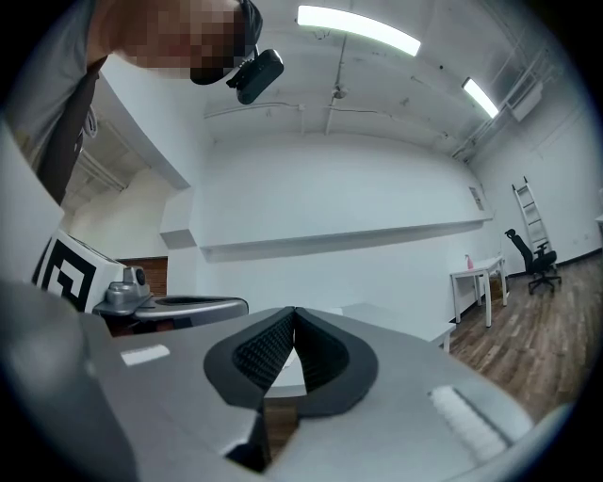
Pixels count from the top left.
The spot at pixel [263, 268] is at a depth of 141 cm.
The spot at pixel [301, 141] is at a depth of 175 cm.
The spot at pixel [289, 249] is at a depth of 149 cm.
